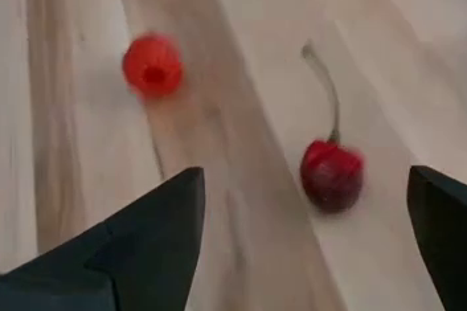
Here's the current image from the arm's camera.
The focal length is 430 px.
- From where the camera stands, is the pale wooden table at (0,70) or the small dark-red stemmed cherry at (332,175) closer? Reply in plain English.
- Measured from the camera, the closer of the pale wooden table at (0,70) and the small dark-red stemmed cherry at (332,175) is the small dark-red stemmed cherry.
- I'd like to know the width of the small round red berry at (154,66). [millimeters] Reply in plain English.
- For the small round red berry at (154,66), the width is 21 mm.
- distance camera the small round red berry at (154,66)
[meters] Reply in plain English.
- In camera coordinates, the small round red berry at (154,66) has a depth of 0.160 m.
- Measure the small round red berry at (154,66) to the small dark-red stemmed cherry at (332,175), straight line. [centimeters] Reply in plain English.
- Straight-line distance, the small round red berry at (154,66) to the small dark-red stemmed cherry at (332,175): 7.6 cm.
